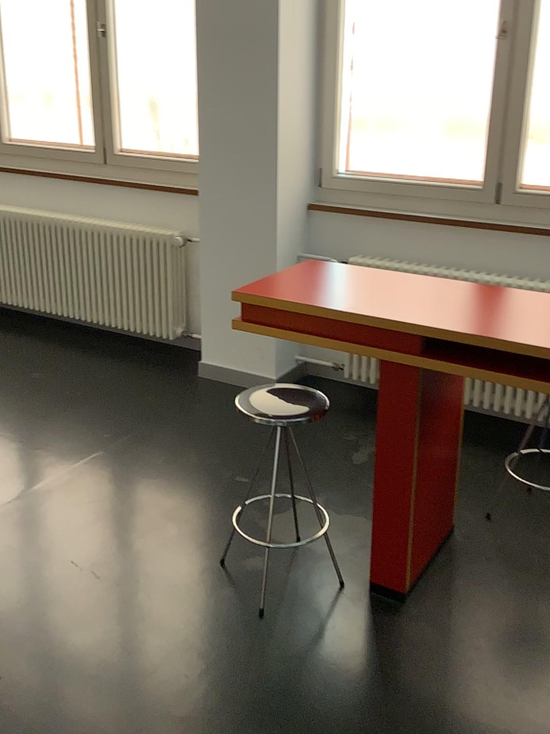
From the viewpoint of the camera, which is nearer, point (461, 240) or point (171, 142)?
point (461, 240)

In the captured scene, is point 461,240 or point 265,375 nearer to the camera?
point 461,240

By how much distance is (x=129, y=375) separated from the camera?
420cm

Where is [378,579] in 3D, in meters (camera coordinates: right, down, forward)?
(0.32, 0.64, 2.49)

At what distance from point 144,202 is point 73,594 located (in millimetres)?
2516

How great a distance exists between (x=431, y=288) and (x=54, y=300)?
2944mm

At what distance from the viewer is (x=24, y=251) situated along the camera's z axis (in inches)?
188

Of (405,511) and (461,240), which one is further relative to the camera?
(461,240)

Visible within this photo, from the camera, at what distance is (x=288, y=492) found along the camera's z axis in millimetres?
3103

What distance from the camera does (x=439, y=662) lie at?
2.24 m

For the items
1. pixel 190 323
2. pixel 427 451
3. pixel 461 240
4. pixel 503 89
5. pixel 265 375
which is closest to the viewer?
pixel 427 451

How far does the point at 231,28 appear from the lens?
3495 millimetres

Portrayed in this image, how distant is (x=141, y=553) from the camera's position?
2.72 meters

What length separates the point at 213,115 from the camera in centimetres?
366

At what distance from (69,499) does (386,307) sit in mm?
1444

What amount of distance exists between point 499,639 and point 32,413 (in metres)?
2.30

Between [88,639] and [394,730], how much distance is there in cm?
87

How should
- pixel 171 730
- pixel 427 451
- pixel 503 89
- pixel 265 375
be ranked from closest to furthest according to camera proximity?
1. pixel 171 730
2. pixel 427 451
3. pixel 503 89
4. pixel 265 375

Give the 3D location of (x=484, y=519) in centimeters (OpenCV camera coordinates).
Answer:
(75, 55, 292)

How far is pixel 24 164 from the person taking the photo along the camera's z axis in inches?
190

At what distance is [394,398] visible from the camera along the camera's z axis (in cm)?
243

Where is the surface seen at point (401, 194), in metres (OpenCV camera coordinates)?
(0.58, -0.80, 3.66)

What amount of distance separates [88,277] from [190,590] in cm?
250
